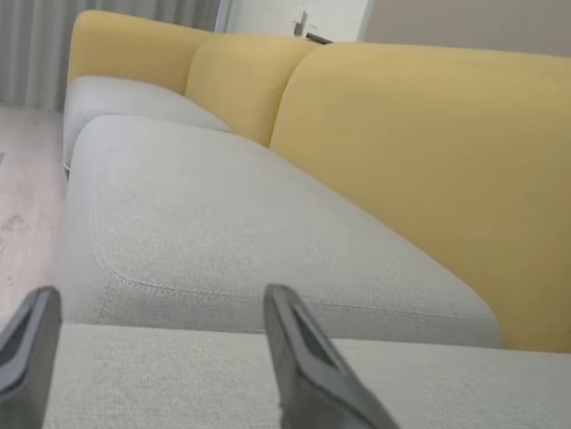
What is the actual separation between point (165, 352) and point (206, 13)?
3.481m

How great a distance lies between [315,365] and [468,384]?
0.373 meters

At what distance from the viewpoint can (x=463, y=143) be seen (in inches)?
37.30

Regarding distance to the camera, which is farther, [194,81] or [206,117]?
[194,81]

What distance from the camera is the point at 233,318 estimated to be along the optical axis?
54.7cm

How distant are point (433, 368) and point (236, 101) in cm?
163.9

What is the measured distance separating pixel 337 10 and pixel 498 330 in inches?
62.86

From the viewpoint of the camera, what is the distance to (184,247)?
590mm

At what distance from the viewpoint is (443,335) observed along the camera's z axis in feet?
2.170

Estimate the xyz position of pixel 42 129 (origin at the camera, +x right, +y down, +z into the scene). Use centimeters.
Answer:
(-130.1, -47.3, 259.9)

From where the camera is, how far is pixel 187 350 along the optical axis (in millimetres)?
353

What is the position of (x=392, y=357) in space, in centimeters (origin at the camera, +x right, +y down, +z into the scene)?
(8.4, 11.6, 43.4)

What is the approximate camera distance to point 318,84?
1.450 metres

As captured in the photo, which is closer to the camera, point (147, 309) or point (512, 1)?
point (147, 309)

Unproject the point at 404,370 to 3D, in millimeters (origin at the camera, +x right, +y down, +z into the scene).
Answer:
(89, 119, 412)

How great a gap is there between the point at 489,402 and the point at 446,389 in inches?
1.11

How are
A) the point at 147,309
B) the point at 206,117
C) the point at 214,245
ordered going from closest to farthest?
the point at 147,309
the point at 214,245
the point at 206,117

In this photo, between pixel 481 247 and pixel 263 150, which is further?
pixel 263 150

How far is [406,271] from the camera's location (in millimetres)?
722

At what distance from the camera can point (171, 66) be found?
2.624 meters

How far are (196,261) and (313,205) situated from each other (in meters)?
0.347

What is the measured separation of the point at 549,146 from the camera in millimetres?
808

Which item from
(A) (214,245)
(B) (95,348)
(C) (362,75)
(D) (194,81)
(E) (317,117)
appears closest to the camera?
(B) (95,348)
